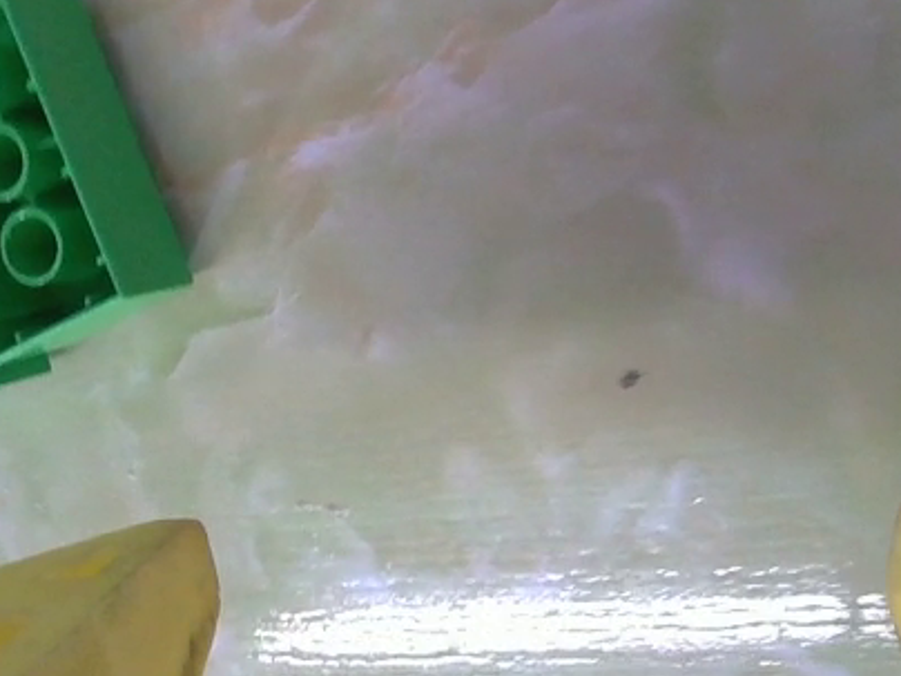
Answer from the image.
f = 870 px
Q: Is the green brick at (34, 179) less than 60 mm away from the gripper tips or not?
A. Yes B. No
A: B
